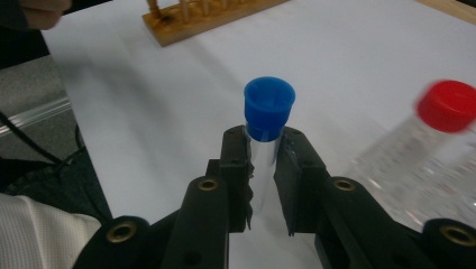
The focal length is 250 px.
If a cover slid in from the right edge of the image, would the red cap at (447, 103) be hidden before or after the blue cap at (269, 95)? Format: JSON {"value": "before"}
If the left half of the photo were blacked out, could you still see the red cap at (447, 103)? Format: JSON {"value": "yes"}
